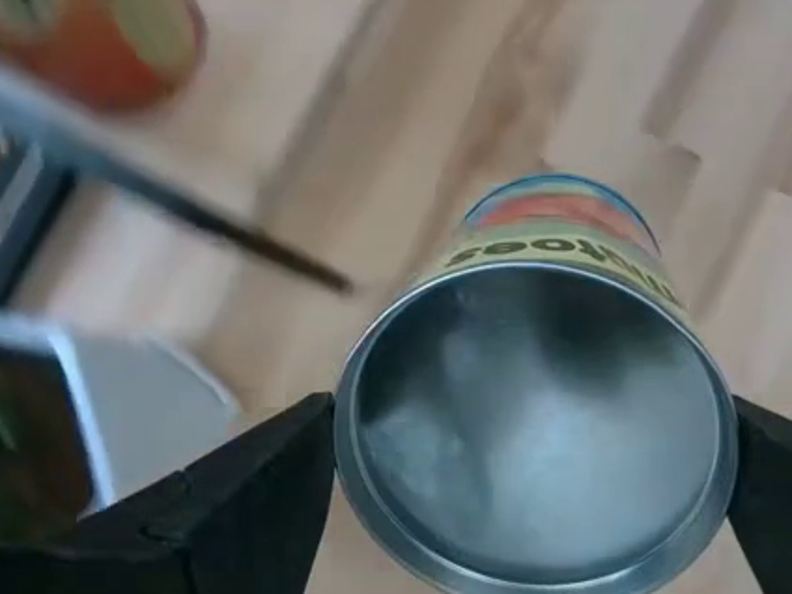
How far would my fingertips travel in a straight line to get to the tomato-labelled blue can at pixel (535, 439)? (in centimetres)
1.6
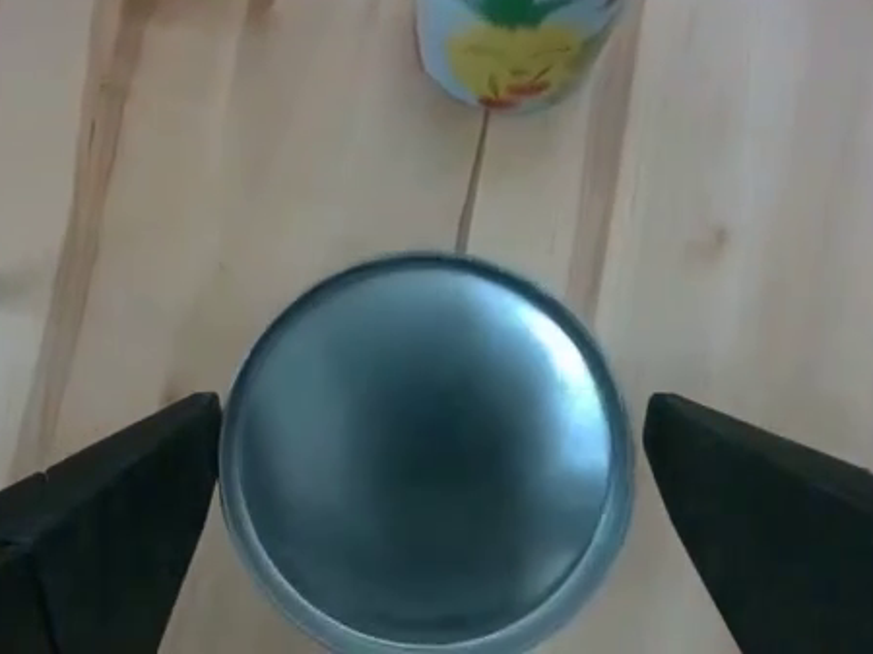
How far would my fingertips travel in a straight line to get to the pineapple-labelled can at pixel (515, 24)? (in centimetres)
9.8
